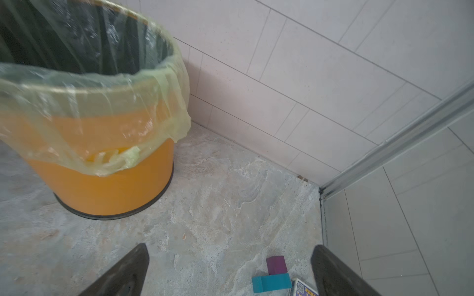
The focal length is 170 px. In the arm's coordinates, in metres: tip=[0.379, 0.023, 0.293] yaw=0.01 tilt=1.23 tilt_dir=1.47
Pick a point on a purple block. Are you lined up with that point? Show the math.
Purple block: at (275, 264)
Where the gripper would land, going straight down: below the image
Error right in the image ~ 0.183 m
Error up in the image ~ 0.057 m
Image right, in the arm's axes = (cos(yaw), sin(yaw)) = (cos(0.01), sin(0.01)) = (1.000, 0.010)
Image up, in the arm's axes = (-sin(yaw), cos(yaw)) = (-0.010, 1.000)
Move = error right * image right + error up * image up = 0.183 * (1.000, 0.010) + 0.057 * (-0.010, 1.000) = (0.182, 0.059) m
Target = tip + move = (0.379, 0.023) + (0.182, 0.059) = (0.561, 0.082) m
Length of the move = sqrt(0.182**2 + 0.059**2) = 0.191 m
Lined up (within 0.02 m)? 0.191 >= 0.02, so no
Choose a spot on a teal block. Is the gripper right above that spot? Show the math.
Teal block: at (271, 282)
Where the gripper would land, going straight down: below the image
Error right in the image ~ 0.172 m
Error up in the image ~ 0.029 m
Image right, in the arm's axes = (cos(yaw), sin(yaw)) = (cos(0.01), sin(0.01)) = (1.000, 0.010)
Image up, in the arm's axes = (-sin(yaw), cos(yaw)) = (-0.010, 1.000)
Move = error right * image right + error up * image up = 0.172 * (1.000, 0.010) + 0.029 * (-0.010, 1.000) = (0.172, 0.031) m
Target = tip + move = (0.379, 0.023) + (0.172, 0.031) = (0.551, 0.054) m
Length of the move = sqrt(0.172**2 + 0.031**2) = 0.175 m
Lined up (within 0.02 m)? 0.175 >= 0.02, so no
